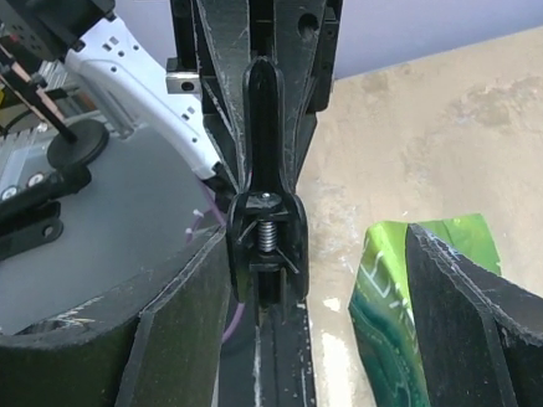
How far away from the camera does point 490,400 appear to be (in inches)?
2.85

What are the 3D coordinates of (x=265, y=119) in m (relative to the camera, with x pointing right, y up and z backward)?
(-0.002, 0.025, -0.147)

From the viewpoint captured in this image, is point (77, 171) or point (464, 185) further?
point (77, 171)

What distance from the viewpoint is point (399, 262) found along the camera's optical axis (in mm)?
361

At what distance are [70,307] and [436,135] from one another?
565 millimetres

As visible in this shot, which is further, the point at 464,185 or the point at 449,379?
the point at 464,185

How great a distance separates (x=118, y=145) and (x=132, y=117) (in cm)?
5.8

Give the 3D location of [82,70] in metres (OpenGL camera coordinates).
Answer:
(-0.191, 0.136, -0.510)

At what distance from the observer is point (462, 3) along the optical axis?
2.394ft

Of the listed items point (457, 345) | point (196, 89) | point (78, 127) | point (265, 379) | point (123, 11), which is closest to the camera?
point (457, 345)

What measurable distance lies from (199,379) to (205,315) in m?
0.01

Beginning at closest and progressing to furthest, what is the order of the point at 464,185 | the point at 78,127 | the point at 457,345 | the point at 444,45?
the point at 457,345, the point at 464,185, the point at 444,45, the point at 78,127

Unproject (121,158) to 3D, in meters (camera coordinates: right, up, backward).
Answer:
(-0.254, 0.078, -0.860)

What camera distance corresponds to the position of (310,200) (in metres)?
0.69

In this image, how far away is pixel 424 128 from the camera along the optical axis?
0.69 m

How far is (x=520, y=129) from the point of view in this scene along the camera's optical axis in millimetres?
632

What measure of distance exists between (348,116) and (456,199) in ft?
0.75

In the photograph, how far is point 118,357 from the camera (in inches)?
2.73

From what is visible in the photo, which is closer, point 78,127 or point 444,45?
point 444,45

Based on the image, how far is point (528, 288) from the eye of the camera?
51.7 cm

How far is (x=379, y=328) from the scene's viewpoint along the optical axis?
16.23 inches

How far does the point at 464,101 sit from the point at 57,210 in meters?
0.66

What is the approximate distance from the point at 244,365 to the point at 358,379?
5.23 inches
